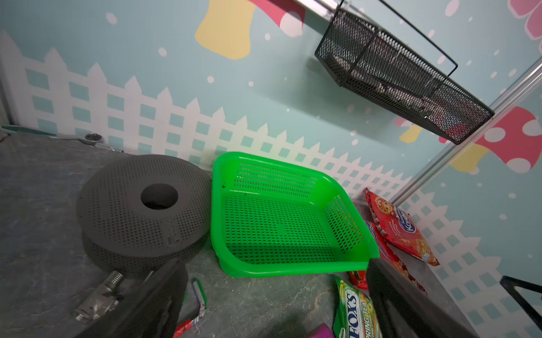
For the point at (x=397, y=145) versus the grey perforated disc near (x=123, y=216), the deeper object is the point at (x=397, y=145).
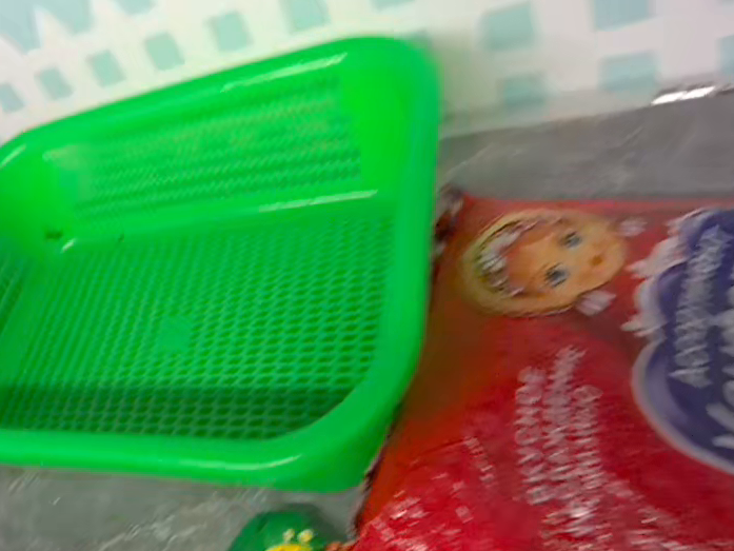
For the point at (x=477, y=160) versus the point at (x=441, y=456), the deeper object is the point at (x=477, y=160).
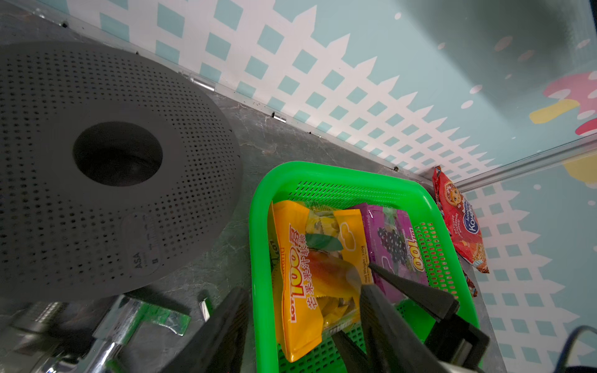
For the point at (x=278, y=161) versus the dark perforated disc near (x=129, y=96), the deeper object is the point at (x=278, y=161).
